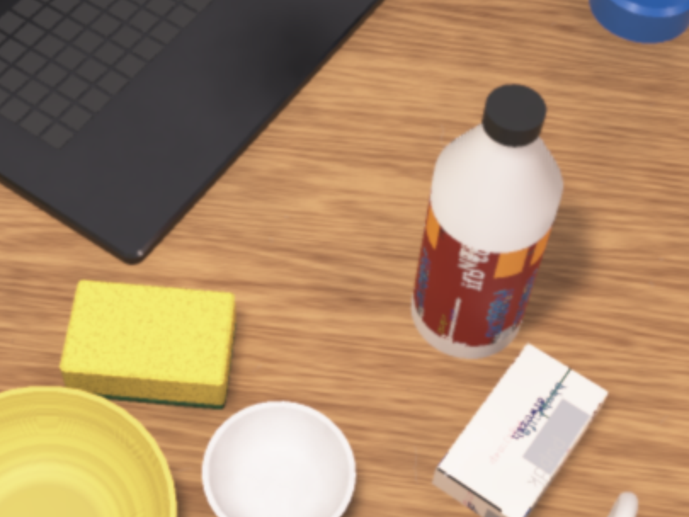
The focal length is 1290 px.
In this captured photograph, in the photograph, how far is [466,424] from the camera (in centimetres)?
75.9

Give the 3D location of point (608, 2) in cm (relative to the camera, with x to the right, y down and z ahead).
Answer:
(18.4, -17.9, 91.1)

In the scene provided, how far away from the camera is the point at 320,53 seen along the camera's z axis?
893mm

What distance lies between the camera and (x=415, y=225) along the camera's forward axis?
83.3cm

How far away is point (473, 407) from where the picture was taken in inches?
30.13

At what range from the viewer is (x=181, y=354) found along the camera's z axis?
2.411 ft

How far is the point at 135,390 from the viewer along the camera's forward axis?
0.741 m

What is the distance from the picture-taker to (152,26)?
89.9 cm

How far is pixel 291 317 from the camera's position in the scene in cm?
79.2

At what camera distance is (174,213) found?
0.815 m
